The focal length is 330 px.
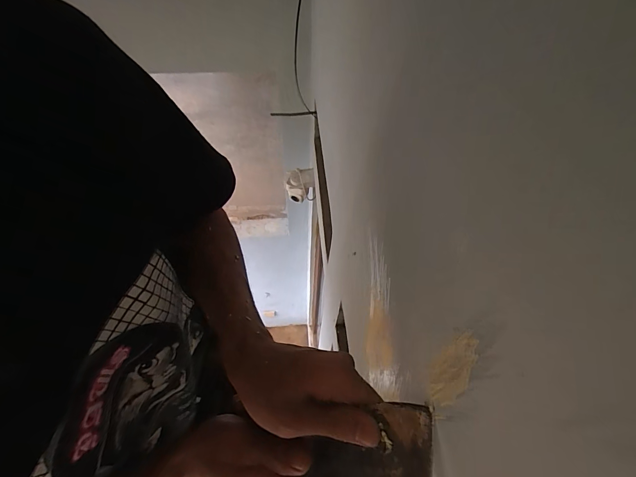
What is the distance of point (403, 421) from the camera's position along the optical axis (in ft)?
0.674

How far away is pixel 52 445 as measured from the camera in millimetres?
215

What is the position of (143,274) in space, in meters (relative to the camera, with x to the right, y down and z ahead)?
(-0.131, 0.027, 0.247)

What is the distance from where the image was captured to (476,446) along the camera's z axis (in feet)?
1.960

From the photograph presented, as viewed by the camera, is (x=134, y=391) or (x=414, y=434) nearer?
(x=414, y=434)

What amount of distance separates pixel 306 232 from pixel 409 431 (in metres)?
1.531

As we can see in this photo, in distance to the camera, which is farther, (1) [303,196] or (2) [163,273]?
(1) [303,196]

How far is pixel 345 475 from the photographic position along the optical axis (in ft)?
0.706

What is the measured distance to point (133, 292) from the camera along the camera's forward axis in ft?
0.799

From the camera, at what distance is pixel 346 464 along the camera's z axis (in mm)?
218

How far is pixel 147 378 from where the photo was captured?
310 millimetres

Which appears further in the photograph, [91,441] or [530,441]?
[530,441]

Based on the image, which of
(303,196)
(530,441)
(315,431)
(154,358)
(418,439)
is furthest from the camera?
(303,196)

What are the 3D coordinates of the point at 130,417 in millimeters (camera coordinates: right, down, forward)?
(-176, 168, 310)

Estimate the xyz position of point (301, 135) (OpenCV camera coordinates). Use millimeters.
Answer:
(-82, -507, 1601)

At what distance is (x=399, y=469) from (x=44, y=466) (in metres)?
0.222

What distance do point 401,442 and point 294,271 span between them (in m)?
1.543

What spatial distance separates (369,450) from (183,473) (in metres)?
0.148

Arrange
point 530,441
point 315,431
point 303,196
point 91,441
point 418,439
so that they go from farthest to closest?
point 303,196 > point 530,441 > point 91,441 > point 315,431 > point 418,439

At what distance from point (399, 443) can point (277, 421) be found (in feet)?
0.263

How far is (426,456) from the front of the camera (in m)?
0.192

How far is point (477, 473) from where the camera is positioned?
570 mm

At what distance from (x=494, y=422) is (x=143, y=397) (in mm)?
597
